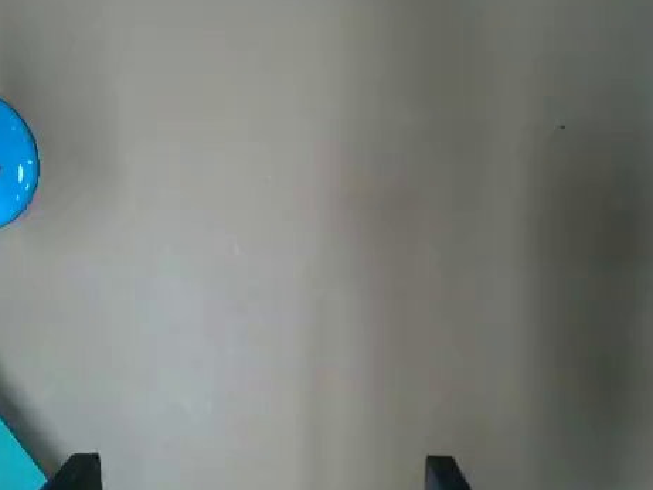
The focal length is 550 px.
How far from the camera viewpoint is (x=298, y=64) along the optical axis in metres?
0.55

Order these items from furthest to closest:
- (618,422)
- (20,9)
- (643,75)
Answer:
(618,422) → (643,75) → (20,9)

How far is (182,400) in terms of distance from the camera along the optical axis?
580 millimetres

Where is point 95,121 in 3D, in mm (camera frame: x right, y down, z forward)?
(-231, -124, 545)

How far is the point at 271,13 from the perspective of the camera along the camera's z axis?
0.55 metres

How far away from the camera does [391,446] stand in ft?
1.97

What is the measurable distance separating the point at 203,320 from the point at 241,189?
144 millimetres

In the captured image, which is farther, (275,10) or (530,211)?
(530,211)

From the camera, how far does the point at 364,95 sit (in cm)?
55.8

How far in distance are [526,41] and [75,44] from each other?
1.445ft

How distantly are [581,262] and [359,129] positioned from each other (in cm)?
27.2

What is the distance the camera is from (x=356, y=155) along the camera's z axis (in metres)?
0.56

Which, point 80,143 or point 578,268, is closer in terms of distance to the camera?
point 80,143

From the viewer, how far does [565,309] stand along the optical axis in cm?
59.3

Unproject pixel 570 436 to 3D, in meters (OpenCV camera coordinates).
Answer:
(0.271, 0.214, 0.610)

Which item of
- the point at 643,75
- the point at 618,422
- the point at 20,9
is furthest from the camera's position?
the point at 618,422

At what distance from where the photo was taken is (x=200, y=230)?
1.845ft

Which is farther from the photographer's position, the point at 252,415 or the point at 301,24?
the point at 252,415

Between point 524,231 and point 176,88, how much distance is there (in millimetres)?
382

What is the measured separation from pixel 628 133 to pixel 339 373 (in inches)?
15.07

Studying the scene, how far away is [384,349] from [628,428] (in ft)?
0.95

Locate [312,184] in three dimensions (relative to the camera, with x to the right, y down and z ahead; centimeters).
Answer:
(-1.5, -6.0, 56.4)

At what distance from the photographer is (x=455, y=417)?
0.60m
